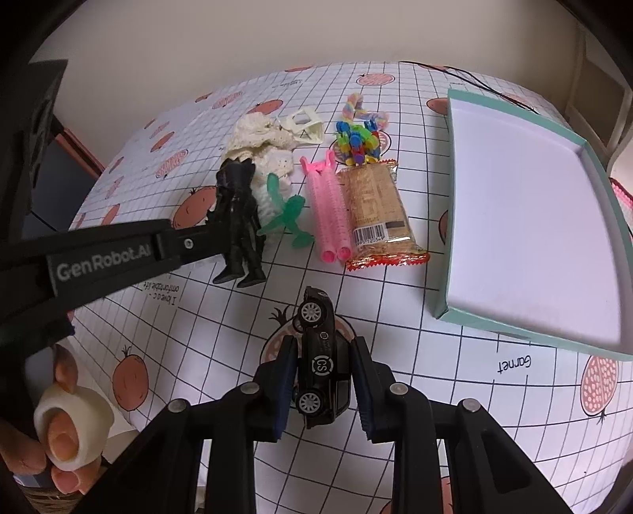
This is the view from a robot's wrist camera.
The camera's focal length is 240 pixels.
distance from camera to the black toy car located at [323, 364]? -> around 4 inches
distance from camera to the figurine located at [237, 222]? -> around 6 inches
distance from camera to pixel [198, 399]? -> around 6 inches
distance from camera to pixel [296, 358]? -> around 4 inches
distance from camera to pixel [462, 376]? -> around 5 inches
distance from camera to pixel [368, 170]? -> around 7 inches
